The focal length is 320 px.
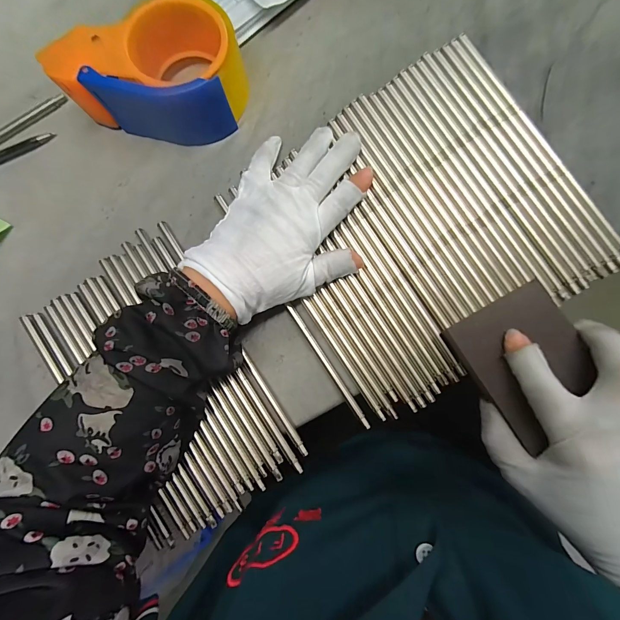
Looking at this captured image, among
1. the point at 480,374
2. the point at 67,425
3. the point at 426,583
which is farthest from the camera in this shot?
the point at 480,374

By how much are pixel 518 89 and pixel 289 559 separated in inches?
14.70

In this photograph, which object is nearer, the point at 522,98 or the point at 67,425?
the point at 67,425

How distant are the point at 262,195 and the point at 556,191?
23.0cm

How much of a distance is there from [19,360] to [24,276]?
7.5 cm

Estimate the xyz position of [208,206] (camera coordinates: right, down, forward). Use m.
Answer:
(-0.089, -0.090, 0.280)

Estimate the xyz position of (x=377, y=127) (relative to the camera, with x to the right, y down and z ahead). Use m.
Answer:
(0.057, -0.154, 0.270)

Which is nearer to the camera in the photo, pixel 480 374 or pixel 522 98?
pixel 480 374

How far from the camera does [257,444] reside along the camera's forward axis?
0.848 ft

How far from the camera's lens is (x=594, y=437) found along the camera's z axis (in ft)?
0.583

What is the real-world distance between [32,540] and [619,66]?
0.507 metres

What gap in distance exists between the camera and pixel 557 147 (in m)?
0.259

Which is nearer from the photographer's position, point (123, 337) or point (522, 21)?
point (123, 337)

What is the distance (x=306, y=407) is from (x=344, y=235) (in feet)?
0.471

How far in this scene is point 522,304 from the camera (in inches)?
8.61

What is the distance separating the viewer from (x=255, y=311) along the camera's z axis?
0.770 feet

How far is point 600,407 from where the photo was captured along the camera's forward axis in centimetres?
18.0

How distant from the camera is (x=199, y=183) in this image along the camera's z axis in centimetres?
28.1

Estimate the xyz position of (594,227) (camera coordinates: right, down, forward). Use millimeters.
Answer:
(219, -63, 250)

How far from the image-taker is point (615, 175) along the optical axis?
0.254 m

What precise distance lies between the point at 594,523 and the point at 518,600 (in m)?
0.075

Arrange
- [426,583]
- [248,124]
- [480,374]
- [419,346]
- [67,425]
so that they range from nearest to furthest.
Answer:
[426,583] → [67,425] → [480,374] → [419,346] → [248,124]

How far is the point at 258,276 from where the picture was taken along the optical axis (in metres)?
0.222
